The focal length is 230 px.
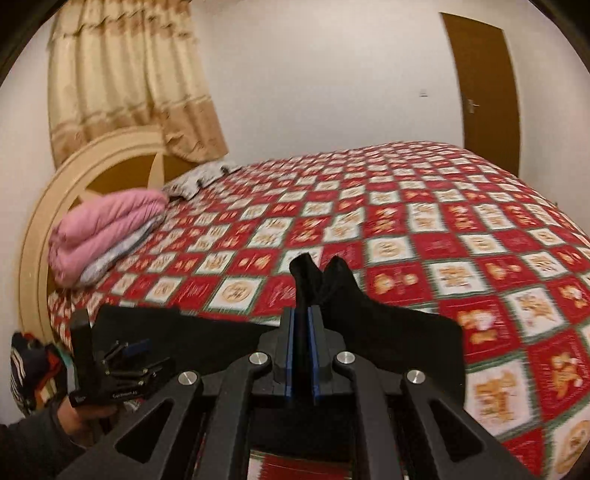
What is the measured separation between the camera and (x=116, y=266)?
0.606 m

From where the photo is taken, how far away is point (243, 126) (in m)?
2.279

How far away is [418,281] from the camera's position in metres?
0.293

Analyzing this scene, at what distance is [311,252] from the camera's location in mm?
456

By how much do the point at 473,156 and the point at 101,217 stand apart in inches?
62.37

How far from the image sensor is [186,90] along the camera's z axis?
4.587ft

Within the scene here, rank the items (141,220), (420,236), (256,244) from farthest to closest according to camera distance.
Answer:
1. (141,220)
2. (256,244)
3. (420,236)

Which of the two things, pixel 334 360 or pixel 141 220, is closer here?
pixel 334 360

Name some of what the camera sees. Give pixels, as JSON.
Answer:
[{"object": "headboard", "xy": [53, 206]}]

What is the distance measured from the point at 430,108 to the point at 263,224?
2.285 metres

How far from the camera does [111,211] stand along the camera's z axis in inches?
25.21

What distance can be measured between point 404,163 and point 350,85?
5.102ft

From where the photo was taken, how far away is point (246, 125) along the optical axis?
7.447 ft

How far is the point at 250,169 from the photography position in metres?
1.462

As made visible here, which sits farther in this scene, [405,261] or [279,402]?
[405,261]

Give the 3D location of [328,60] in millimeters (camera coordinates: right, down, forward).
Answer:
(324, -1800, 1754)

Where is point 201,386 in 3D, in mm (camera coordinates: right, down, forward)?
(-31, 47, 59)

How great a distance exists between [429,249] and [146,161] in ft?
4.934
